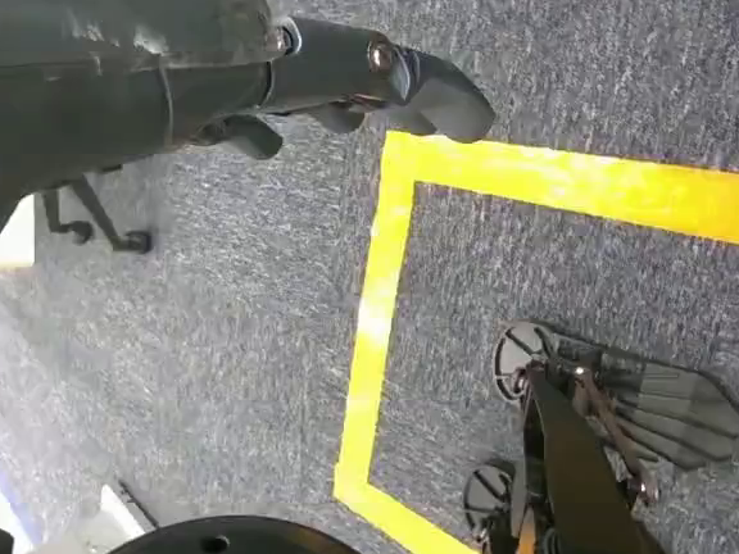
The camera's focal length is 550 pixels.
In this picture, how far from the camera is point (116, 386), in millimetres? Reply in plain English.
The depth is 1106 mm.
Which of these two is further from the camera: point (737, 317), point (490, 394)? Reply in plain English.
That would be point (490, 394).
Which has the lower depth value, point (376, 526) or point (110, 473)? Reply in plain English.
It's point (376, 526).
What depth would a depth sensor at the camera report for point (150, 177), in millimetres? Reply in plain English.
Somewhere near 946 mm.
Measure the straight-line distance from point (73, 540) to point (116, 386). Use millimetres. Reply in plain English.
Close to 380 mm.
